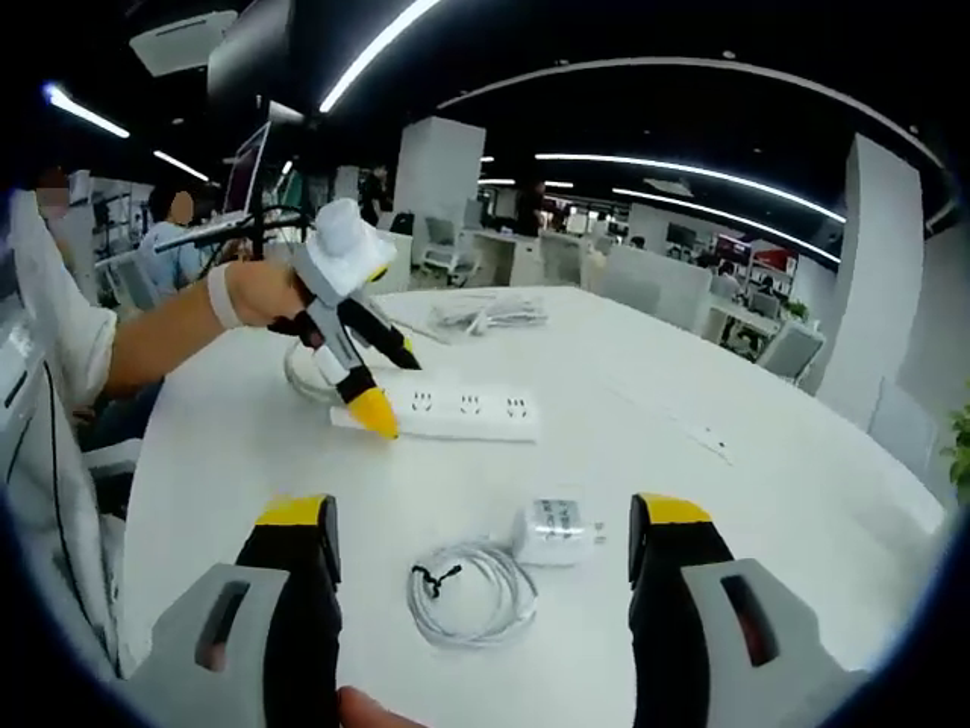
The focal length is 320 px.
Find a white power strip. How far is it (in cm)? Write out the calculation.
Position in the image: (432, 408)
Opposite edges: (454, 439), (459, 385)
Apparent size = sqrt((459 - 454)^2 + (439 - 385)^2) = 54 px
Real size ≈ 5.4 cm
Depth = focal length * real size / apparent size = 320 * 5.4 / 54 = 32.0 cm
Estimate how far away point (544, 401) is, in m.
0.379
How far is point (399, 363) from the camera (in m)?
0.357
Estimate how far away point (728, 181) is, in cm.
300.0
